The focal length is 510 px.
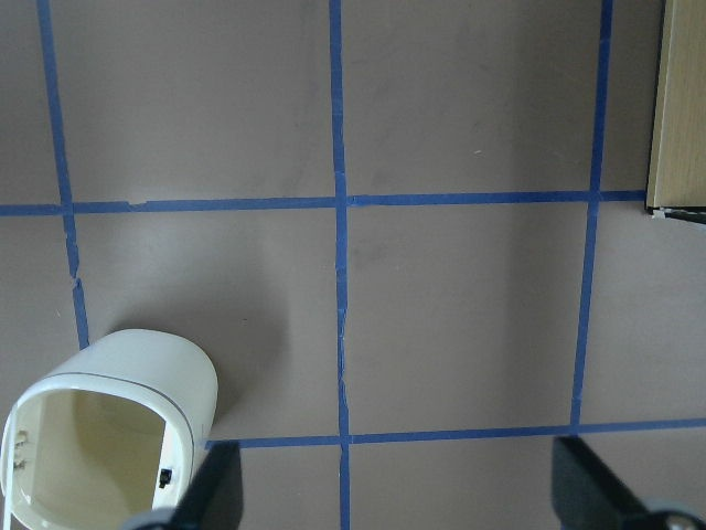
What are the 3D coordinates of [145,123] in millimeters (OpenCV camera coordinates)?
(-185, -120, 439)

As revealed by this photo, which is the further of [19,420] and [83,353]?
[83,353]

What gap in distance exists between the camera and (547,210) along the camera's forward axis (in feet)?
1.559

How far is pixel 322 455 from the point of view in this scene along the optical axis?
0.517 m

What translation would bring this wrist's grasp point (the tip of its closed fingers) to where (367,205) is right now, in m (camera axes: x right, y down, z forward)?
(-0.003, -0.111, 0.306)

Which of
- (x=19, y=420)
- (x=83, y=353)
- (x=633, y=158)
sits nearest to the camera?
(x=19, y=420)

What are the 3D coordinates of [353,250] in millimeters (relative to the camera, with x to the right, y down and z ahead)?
(-6, -11, 474)

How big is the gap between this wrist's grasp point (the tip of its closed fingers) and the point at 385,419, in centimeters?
36.6

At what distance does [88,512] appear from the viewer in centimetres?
39.8

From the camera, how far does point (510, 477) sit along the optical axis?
0.534 metres

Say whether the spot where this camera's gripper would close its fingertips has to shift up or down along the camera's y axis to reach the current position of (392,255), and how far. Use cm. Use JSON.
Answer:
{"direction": "up", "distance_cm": 6.6}

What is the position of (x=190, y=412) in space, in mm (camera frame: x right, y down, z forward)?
(-128, 114, 384)

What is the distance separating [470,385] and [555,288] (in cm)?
12.7

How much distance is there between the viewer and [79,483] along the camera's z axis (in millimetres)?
420

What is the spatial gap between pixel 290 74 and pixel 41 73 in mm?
208

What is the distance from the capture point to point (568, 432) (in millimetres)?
526

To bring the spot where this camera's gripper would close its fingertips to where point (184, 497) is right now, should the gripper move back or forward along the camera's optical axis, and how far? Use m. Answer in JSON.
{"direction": "back", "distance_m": 0.045}

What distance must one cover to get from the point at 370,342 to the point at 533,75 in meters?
0.285

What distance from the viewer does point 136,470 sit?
459 millimetres

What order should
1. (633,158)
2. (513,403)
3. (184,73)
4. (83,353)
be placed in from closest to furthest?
1. (83,353)
2. (184,73)
3. (633,158)
4. (513,403)

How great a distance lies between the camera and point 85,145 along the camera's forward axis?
1.444ft

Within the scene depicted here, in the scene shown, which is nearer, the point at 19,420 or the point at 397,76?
the point at 19,420

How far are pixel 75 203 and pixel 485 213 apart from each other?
0.369 m

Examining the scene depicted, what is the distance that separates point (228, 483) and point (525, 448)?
0.467 m

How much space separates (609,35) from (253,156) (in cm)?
33.0

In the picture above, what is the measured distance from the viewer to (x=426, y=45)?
0.438 meters

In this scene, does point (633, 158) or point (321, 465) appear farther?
point (321, 465)
